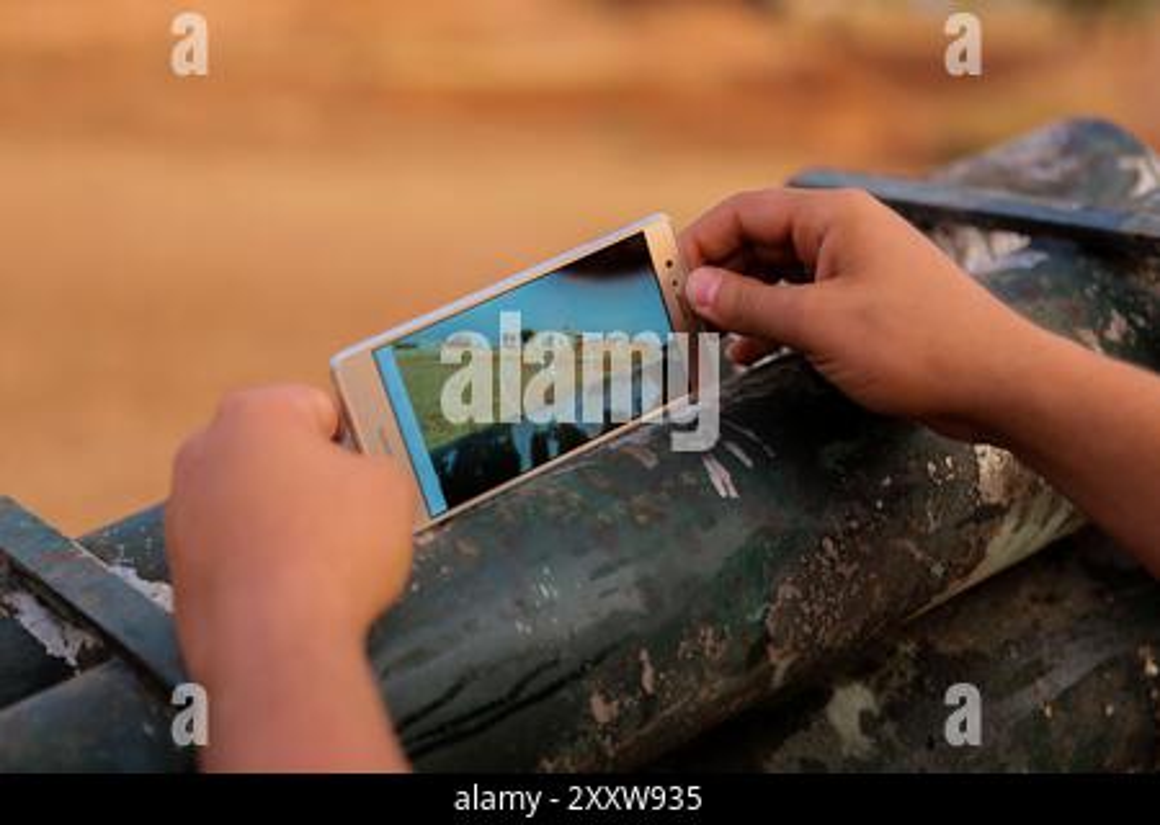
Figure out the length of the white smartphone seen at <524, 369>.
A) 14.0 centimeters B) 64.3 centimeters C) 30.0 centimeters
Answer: A)
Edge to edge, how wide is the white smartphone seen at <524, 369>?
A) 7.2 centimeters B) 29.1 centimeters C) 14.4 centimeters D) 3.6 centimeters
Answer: A)
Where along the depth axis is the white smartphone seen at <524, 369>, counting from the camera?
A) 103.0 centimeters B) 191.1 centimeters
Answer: A)
